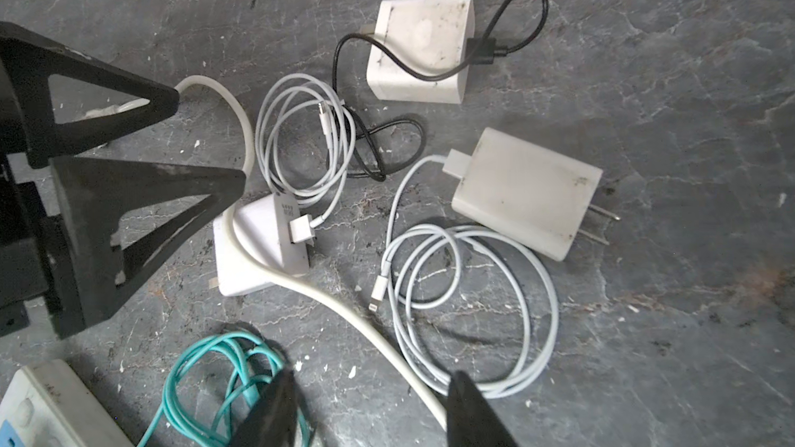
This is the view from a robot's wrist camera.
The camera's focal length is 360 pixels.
> How far must I push the gripper forward so the fingertips line up with the white power strip located at (52,421)? [inches] Number only.
3.6
> In the gripper's frame of reference, is the white power strip located at (52,421) up or down from the jaws' axis, and how much? [inches] Number only. Positive means down.
6.4
> How far left or right of the fingertips is the white power strip located at (52,421)? [inches] Number only. Positive means left.
8.6
